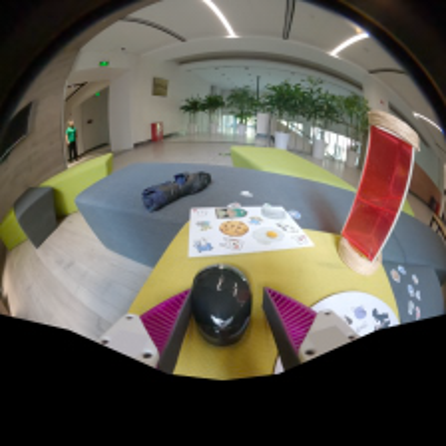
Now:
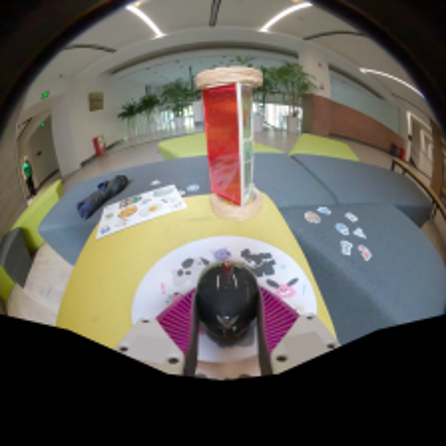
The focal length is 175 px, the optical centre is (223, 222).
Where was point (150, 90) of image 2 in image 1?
[215, 90]
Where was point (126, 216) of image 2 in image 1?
[234, 234]
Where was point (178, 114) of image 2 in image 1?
[241, 121]
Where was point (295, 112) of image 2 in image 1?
[356, 147]
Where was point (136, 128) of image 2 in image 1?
[196, 125]
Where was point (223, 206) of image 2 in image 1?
[355, 256]
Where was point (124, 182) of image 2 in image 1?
[206, 181]
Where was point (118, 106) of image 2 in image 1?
[182, 98]
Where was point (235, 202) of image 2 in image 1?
[369, 256]
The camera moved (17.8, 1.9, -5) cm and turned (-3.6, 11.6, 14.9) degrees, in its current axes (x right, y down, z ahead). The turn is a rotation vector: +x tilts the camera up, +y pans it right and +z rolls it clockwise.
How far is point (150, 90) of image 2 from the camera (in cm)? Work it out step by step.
Match in image 1: (215, 90)
Lens distortion: too large to triangulate
Estimated depth ~ 460.2 cm
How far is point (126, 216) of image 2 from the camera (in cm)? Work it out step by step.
Match in image 1: (234, 234)
Lens distortion: too large to triangulate
Estimated depth ~ 34.7 cm
